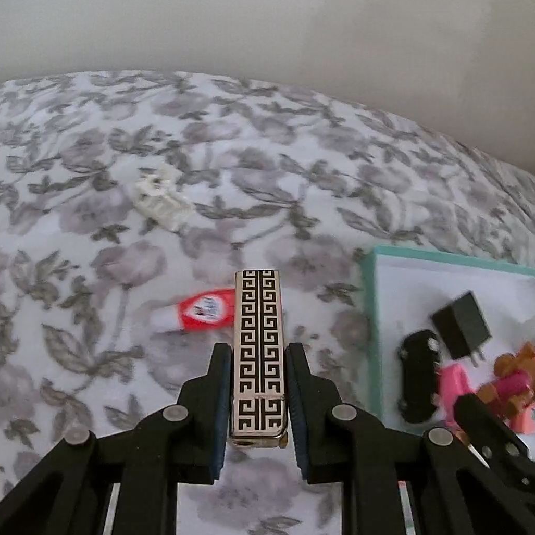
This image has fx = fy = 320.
**Question:** Where, left or right, would the toy car be in a left-right mirrored copy of the picture?
**Answer:** left

**Question:** With x growing to the right, is centre_x minus the toy car's x greater than zero?
**Answer:** no

